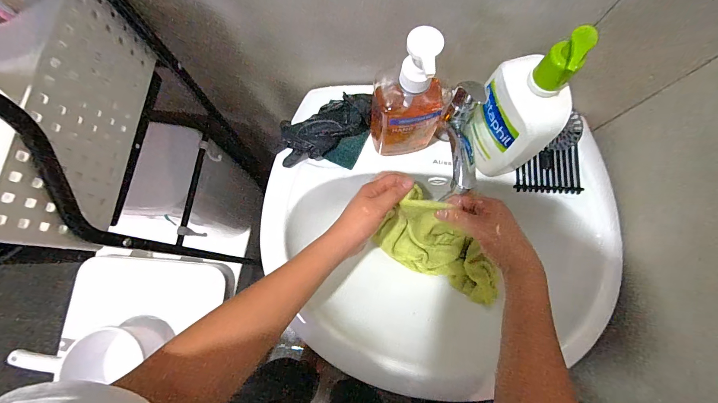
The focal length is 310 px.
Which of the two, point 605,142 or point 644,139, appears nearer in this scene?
point 644,139

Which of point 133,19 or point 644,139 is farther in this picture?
point 644,139

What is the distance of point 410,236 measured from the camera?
1.576 feet

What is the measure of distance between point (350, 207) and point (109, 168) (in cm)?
26.7

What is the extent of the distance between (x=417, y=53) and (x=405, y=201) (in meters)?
0.177

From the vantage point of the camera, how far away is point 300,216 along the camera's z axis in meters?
0.426

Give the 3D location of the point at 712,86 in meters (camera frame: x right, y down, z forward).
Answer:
(0.390, -0.127, 0.343)

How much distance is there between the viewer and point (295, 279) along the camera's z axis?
0.325 m

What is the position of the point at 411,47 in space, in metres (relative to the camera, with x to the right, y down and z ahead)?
(0.043, -0.129, 0.259)

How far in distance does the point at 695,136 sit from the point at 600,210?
122 mm

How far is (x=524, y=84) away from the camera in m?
0.307

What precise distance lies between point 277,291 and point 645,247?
1.534 feet

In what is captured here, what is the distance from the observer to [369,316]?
42.6 cm

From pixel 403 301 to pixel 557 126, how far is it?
0.308m

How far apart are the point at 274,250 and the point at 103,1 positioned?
322mm

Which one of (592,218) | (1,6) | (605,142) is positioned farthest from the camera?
(605,142)

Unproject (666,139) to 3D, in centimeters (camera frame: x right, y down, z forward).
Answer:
(38.5, -7.8, 38.9)

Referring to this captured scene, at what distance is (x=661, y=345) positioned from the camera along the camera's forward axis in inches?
14.98

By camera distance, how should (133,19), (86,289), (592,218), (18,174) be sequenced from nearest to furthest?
(18,174), (133,19), (592,218), (86,289)

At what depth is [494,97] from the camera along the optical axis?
33.9 centimetres

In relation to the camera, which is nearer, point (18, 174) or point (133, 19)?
point (18, 174)

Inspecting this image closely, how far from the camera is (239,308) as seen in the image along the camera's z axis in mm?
297

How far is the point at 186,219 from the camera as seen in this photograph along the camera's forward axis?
0.479 metres
